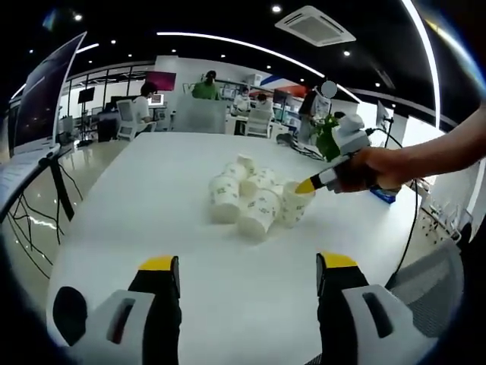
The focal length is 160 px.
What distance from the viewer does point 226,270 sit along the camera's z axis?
0.712ft

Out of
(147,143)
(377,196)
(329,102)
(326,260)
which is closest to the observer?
(326,260)

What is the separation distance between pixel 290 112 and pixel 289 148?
4.044 m

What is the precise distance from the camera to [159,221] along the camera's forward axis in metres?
0.277

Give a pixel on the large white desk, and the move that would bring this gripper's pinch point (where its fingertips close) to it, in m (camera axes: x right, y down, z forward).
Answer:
(152, 198), offset (-0.225, -0.014, 0.211)

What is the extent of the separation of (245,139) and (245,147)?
219 millimetres

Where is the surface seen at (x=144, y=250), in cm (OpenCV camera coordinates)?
(-17.0, 11.2, 20.8)

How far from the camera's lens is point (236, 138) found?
106.4 cm

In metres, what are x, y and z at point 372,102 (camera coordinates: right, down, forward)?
(4.269, -2.723, 3.697)

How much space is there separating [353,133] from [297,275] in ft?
0.886

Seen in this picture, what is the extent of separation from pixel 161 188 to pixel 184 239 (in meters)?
0.189

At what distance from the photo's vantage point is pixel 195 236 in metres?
0.268

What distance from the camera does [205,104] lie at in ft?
3.904

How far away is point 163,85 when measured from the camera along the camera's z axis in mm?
2016

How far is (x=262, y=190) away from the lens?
0.325 meters

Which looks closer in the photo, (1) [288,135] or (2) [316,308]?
(2) [316,308]

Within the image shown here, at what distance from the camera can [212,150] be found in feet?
2.449

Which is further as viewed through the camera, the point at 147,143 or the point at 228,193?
the point at 147,143
